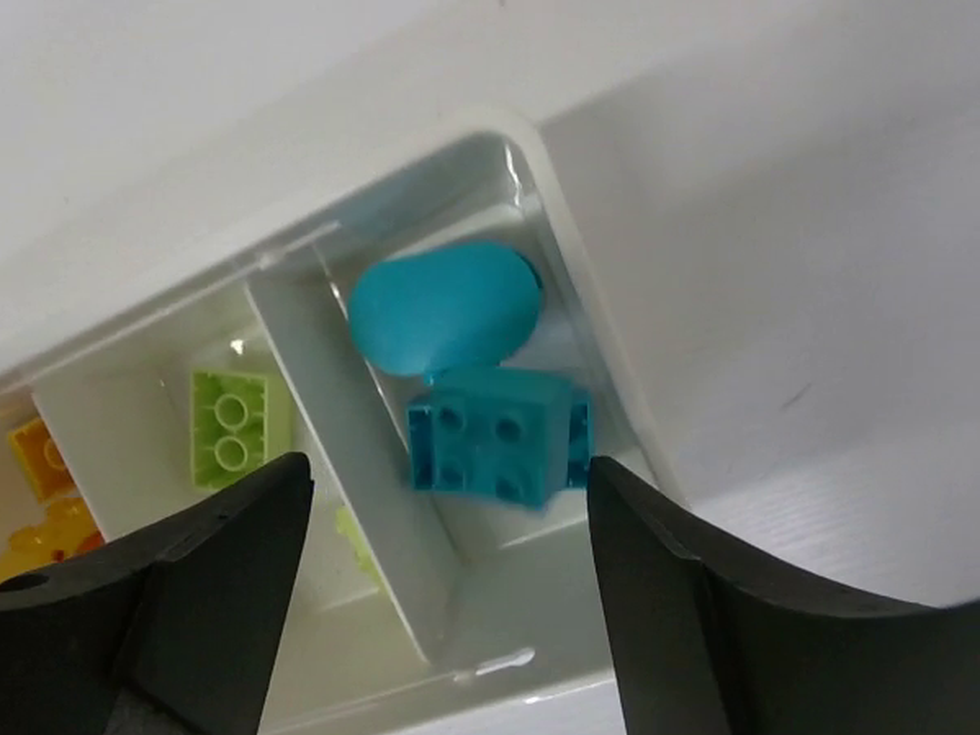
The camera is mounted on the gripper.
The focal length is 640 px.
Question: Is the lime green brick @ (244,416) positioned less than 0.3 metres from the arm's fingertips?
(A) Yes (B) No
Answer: A

